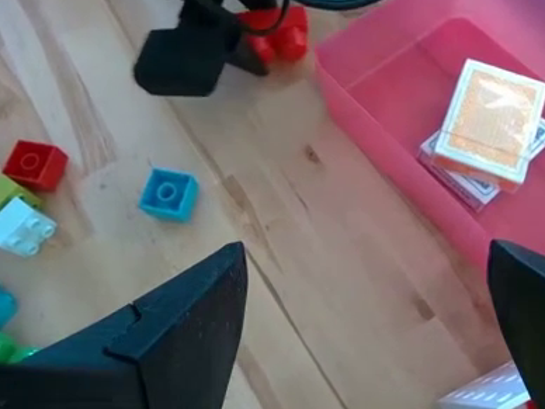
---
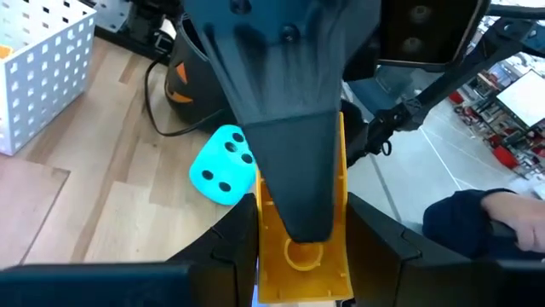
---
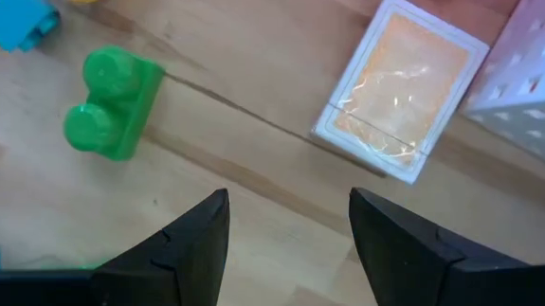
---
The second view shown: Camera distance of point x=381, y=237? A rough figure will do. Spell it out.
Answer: seven centimetres
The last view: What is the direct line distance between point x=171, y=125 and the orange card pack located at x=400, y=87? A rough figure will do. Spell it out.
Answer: fourteen centimetres
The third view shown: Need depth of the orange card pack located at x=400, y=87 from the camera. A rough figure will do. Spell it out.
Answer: eighteen centimetres
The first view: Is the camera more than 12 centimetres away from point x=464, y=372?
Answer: yes
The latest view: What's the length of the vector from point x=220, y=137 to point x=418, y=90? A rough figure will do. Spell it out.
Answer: twelve centimetres
